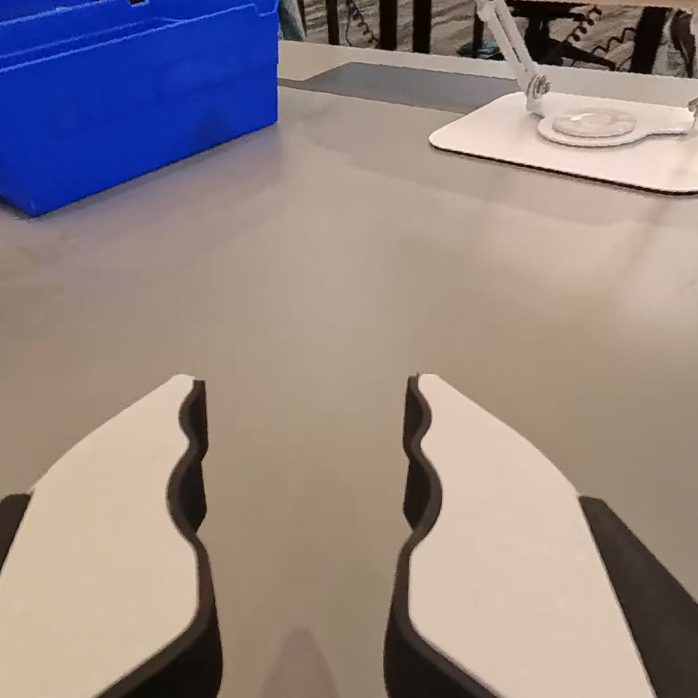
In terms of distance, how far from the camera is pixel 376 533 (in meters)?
0.22

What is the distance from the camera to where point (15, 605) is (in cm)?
6.7

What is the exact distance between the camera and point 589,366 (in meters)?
0.29

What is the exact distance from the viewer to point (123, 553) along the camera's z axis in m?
0.08

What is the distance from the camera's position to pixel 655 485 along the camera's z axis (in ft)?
0.75

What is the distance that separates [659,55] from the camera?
2.50m

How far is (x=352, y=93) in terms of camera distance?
2.269 feet

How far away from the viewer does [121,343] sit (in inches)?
12.90
